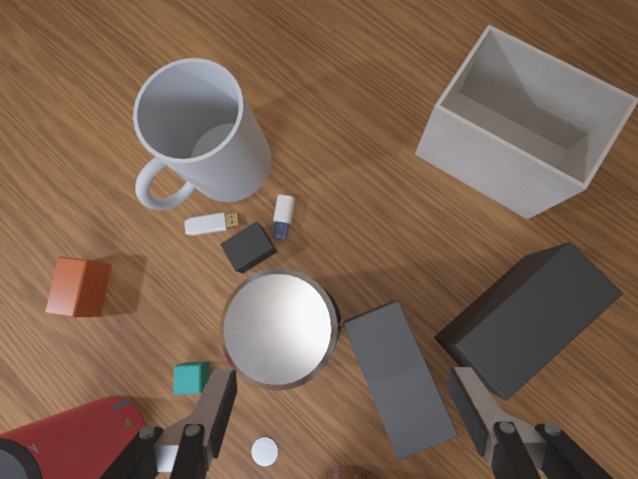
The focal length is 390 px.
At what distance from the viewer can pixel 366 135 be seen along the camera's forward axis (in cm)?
37.0

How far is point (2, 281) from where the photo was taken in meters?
0.374

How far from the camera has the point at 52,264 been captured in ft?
1.224

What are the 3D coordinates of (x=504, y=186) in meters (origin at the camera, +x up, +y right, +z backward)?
(0.044, 0.152, -0.317)

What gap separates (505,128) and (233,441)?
370 millimetres

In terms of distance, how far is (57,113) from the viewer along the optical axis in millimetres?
403

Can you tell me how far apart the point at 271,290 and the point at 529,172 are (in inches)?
7.96

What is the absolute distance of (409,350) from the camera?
270 mm

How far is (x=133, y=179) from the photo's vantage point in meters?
0.382

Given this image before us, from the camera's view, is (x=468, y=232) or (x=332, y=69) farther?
(x=332, y=69)

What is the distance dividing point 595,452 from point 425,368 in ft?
0.563

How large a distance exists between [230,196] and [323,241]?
94mm

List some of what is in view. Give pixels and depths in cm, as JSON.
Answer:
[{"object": "can", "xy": [279, 328], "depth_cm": 23.6}, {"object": "block", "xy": [248, 247], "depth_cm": 33.5}, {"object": "plug", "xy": [283, 216], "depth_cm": 35.0}, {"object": "box", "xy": [399, 379], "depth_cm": 26.7}, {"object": "coin", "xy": [264, 451], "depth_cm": 32.5}]

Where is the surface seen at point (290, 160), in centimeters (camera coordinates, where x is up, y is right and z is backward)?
(7.6, -2.7, -37.2)

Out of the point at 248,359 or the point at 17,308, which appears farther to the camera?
the point at 17,308

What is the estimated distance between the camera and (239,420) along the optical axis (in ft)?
1.094

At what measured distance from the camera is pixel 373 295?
1.125ft

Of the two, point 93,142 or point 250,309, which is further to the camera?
point 93,142
